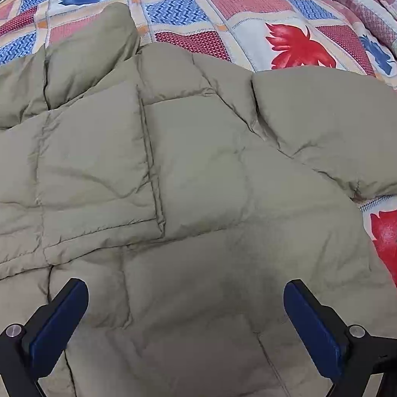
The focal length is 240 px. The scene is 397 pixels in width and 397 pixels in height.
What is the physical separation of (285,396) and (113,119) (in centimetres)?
24.4

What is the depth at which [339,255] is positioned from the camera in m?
0.151

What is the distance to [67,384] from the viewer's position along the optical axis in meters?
0.107

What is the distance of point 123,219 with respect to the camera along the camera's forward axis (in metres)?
0.160

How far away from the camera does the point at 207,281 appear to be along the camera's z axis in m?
0.145

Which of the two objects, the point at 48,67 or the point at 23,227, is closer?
the point at 23,227

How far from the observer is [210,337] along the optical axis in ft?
0.429

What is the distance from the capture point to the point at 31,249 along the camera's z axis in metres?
0.138

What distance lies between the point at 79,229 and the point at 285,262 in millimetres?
146

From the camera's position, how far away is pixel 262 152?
0.598 ft

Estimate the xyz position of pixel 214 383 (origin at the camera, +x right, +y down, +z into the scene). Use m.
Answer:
(0.012, 0.116, 0.116)

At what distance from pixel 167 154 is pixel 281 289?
12.9 cm

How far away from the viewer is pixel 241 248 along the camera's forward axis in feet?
0.500

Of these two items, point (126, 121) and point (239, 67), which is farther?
point (239, 67)

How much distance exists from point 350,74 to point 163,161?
0.840 feet

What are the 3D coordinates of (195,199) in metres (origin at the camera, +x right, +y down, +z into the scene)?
(-0.002, 0.000, 0.168)

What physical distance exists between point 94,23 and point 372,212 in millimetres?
343

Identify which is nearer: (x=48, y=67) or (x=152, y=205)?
(x=152, y=205)

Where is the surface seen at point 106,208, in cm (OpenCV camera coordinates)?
(-6.6, 0.6, 16.1)

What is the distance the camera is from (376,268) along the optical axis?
0.495 ft

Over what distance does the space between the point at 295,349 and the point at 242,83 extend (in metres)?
0.235

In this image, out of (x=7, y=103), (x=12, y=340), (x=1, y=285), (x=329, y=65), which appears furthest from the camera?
(x=329, y=65)

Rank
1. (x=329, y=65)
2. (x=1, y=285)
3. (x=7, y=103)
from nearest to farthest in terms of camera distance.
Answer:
1. (x=1, y=285)
2. (x=7, y=103)
3. (x=329, y=65)
